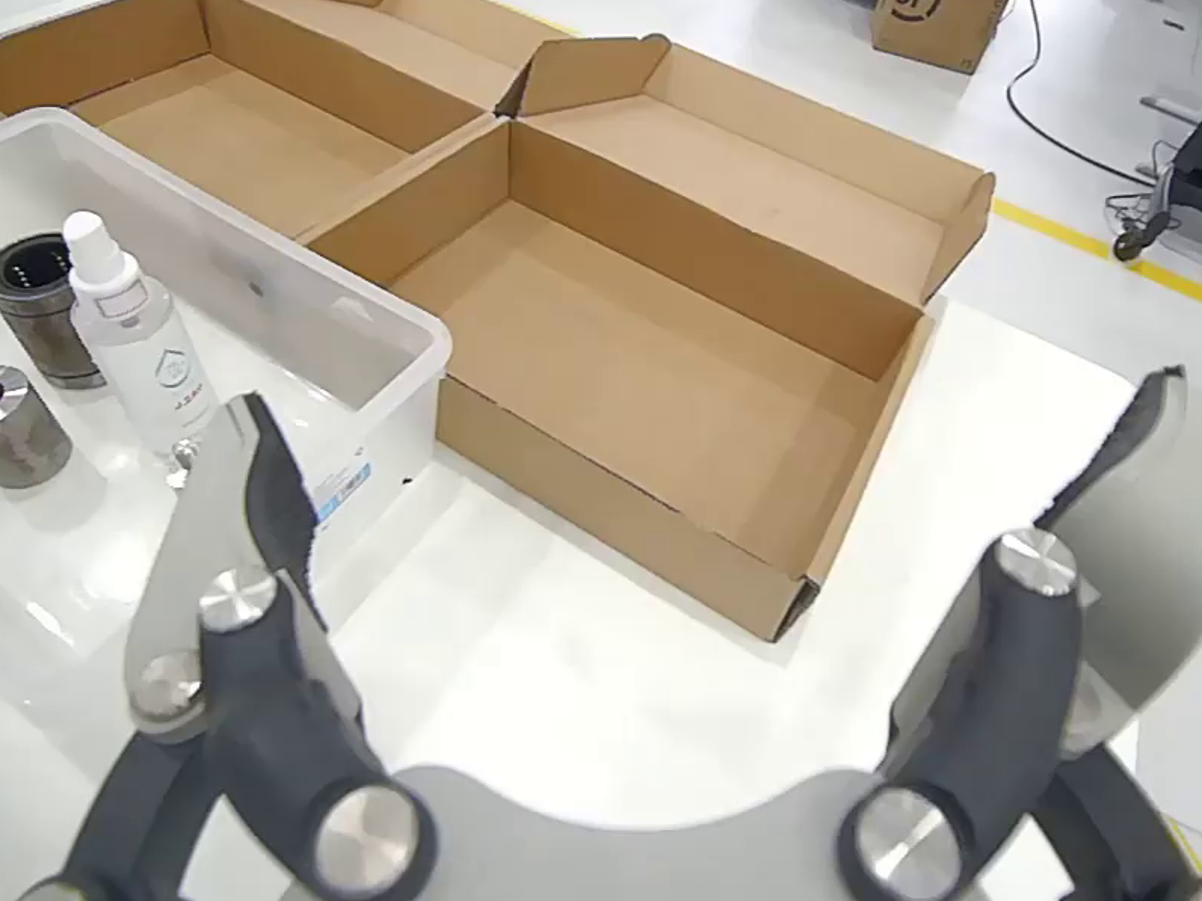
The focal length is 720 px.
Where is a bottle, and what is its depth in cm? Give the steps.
Position in the image: (127, 319)
Opposite edges: (92, 353), (173, 306)
Span in the image = sqrt((173 - 92)**2 + (353 - 306)**2) = 94 px
True span ~ 3.9 cm
Depth = focal length * true span / span in the image = 720 * 3.9 / 94 = 29.9 cm
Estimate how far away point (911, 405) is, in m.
0.490
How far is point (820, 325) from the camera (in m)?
0.491
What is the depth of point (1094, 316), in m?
1.587
